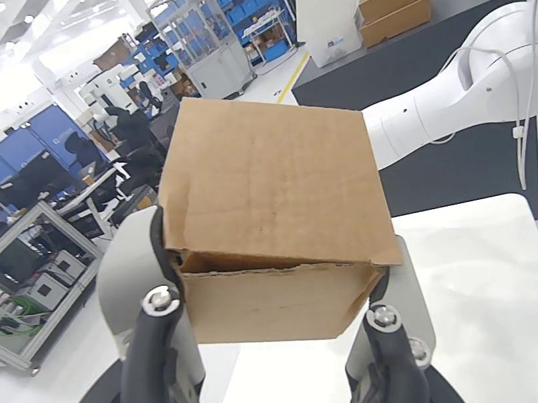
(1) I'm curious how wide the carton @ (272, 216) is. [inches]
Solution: 3.1
